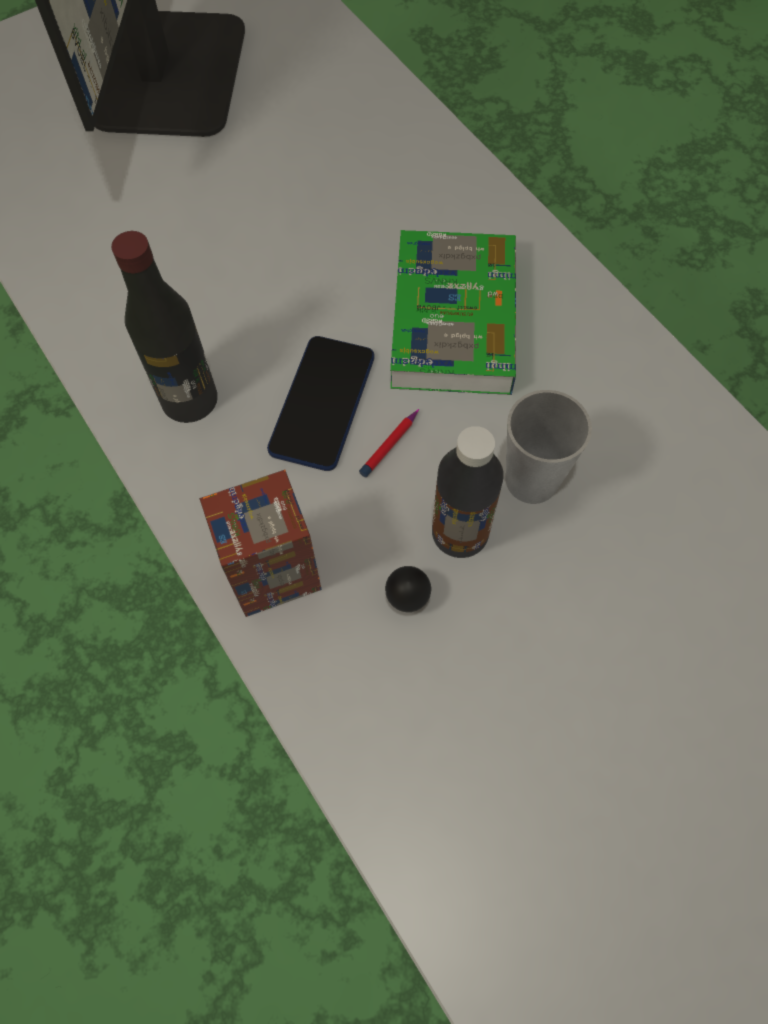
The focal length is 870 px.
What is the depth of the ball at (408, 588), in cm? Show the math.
Physical size ≈ 4.1 cm
Edges: (408, 566), (408, 611)
Apparent size = 611 - 566 = 45 px
Distance from the camera = focal length × physical size / apparent size = 870 × 4.1 / 45 = 79.3 cm
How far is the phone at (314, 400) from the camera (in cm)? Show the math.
Physical size ≈ 7.4 cm
Edges: (289, 391), (354, 414)
Apparent size = √((354 - 289)² + (414 - 391)²) = 69 px
Distance from the camera = focal length × physical size / apparent size = 870 × 7.4 / 69 = 93.3 cm
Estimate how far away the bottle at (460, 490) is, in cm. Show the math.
Physical size ≈ 5.3 cm
Edges: (436, 485), (498, 498)
Apparent size = √((498 - 436)² + (498 - 485)²) = 63 px
Distance from the camera = focal length × physical size / apparent size = 870 × 5.3 / 63 = 73.2 cm
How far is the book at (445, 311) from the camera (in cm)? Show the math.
Physical size ≈ 12.7 cm
Edges: (395, 309), (515, 315)
Apparent size = √((515 - 395)² + (315 - 309)²) = 120 px
Distance from the camera = focal length × physical size / apparent size = 870 × 12.7 / 120 = 92.1 cm
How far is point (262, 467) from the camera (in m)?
0.885
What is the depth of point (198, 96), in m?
1.098
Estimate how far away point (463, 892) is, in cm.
71.6
